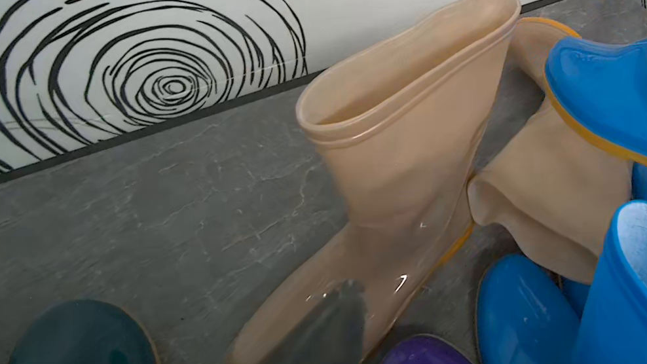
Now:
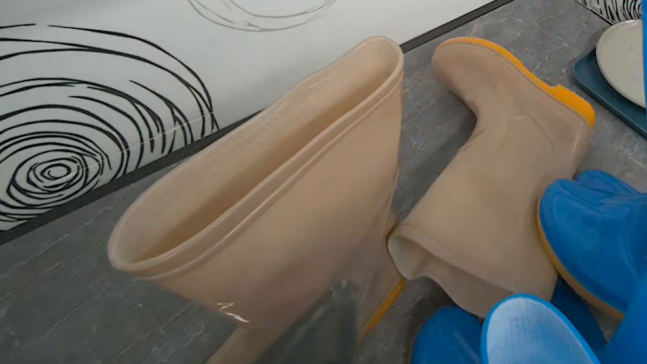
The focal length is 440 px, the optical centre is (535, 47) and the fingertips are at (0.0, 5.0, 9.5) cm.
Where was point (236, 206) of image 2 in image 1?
[387, 102]
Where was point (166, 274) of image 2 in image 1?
[334, 143]
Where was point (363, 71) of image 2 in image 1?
[483, 14]
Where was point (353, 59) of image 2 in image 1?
[475, 1]
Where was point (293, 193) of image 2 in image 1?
[422, 106]
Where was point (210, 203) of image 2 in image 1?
[365, 96]
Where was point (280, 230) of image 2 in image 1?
[412, 136]
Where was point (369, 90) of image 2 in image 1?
[484, 32]
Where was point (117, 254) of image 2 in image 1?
[303, 118]
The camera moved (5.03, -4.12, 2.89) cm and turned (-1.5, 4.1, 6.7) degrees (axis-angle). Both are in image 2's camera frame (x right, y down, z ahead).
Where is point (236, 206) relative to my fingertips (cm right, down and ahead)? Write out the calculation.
Same point in image 1: (387, 102)
Lens distortion: small
Corrected for the turn = (387, 102) rotated by (1.5, -4.1, -6.7) degrees = (359, 111)
Parallax in x = 359 - 236 = 123 px
Pixels from centre = 359 - 535 = -176 px
Depth = (focal length * move right - pixels from centre * move ahead) / parallax = (440 * 5.03 - (-176) * 2.89) / 123 = (2213.2 - (-508.64)) / 123 = 2721.84 / 123 = 22.1 cm
Right of the camera: about -15.1 cm
Down from the camera: about 7.5 cm
From the fingertips = (right, down, depth) - fingertips = (-15.1, 7.5, 22.1) - (0.0, 5.0, 9.5) = (-15.1, 2.5, 12.6) cm
Between the fingers? no
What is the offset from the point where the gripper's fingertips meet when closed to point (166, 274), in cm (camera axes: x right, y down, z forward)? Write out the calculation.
Same point in image 1: (334, 143)
Lens distortion: small
Corrected for the turn = (334, 143) rotated by (1.5, -4.1, -6.7) degrees = (309, 159)
Parallax in x = 309 - 166 = 143 px
Pixels from centre = 309 - 535 = -226 px
Depth = (focal length * move right - pixels from centre * move ahead) / parallax = (440 * 5.03 - (-226) * 2.89) / 143 = (2213.2 - (-653.14)) / 143 = 2866.34 / 143 = 20.0 cm
Right of the camera: about -16.9 cm
Down from the camera: about 9.7 cm
From the fingertips = (right, down, depth) - fingertips = (-16.9, 9.7, 20.0) - (0.0, 5.0, 9.5) = (-16.9, 4.7, 10.5) cm
Between the fingers? no
